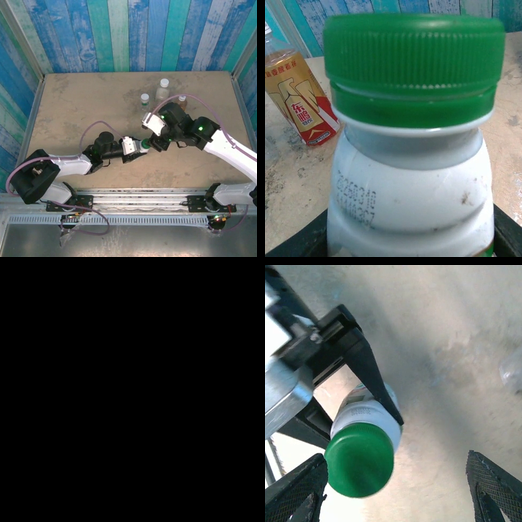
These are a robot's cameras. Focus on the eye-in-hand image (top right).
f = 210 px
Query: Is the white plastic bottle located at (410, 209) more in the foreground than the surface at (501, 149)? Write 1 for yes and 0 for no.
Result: 1
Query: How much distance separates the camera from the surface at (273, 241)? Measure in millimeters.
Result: 243 millimeters
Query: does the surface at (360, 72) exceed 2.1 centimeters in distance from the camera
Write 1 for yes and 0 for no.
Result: 1
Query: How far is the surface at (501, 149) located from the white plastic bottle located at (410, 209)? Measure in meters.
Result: 0.25 meters
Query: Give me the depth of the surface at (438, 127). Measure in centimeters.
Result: 4 centimeters
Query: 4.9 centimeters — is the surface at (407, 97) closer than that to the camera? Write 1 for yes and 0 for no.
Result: 1
